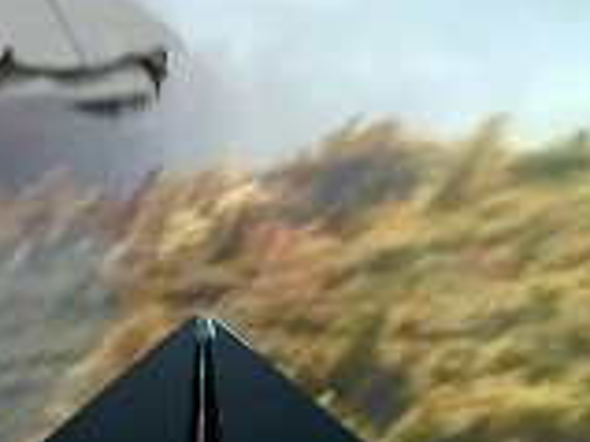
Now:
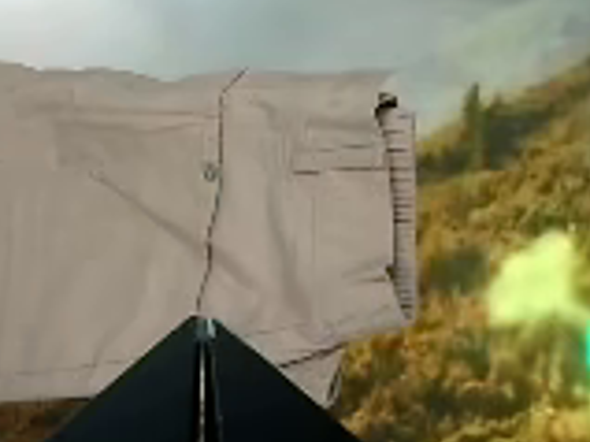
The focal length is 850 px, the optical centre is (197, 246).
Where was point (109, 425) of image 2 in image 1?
on the gripper
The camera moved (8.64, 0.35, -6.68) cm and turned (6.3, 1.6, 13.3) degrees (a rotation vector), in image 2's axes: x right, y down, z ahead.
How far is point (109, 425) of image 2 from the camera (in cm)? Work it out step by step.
In image 1: it moves with the camera, so can't triangulate
Depth ≈ 12.4 cm
